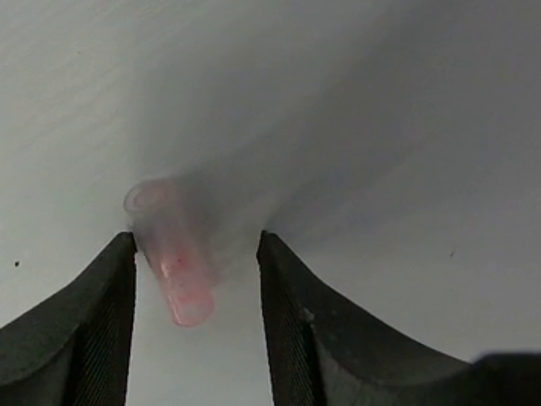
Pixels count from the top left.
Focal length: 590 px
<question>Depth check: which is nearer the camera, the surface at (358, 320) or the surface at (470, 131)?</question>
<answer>the surface at (358, 320)</answer>
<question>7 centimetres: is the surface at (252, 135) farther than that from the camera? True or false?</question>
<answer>true</answer>
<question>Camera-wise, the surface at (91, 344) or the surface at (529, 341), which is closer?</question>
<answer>the surface at (91, 344)</answer>
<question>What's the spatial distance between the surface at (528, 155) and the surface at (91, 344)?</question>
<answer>10.4 centimetres</answer>
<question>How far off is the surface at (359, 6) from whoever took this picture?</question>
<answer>11.7 centimetres</answer>
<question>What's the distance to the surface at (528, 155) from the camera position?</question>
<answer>14.0 centimetres</answer>
